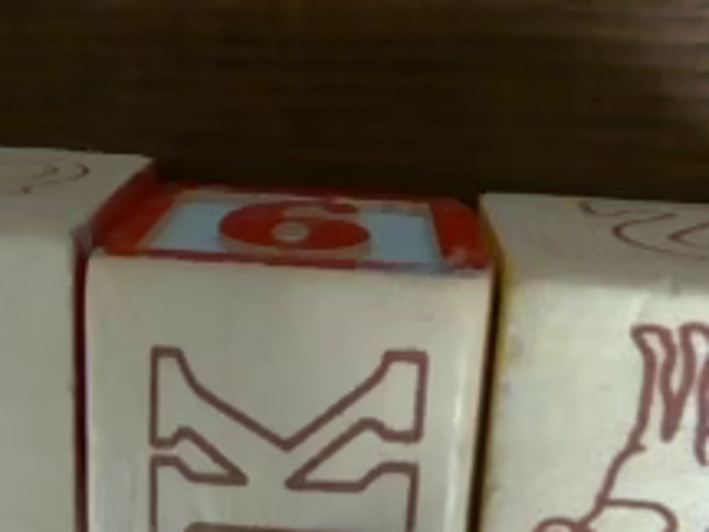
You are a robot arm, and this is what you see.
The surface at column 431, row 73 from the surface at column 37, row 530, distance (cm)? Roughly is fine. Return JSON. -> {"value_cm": 5}
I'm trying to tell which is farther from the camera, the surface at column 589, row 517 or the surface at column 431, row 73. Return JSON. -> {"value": "surface at column 431, row 73"}
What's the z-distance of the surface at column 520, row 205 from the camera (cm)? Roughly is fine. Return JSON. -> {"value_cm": 10}
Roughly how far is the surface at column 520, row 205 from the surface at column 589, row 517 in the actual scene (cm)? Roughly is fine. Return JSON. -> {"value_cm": 3}
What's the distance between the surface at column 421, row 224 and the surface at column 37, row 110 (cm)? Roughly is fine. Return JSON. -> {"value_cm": 4}
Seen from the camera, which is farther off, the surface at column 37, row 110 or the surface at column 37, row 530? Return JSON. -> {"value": "surface at column 37, row 110"}
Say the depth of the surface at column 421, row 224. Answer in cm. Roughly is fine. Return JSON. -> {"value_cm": 9}
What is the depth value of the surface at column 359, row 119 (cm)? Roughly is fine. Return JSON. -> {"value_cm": 10}
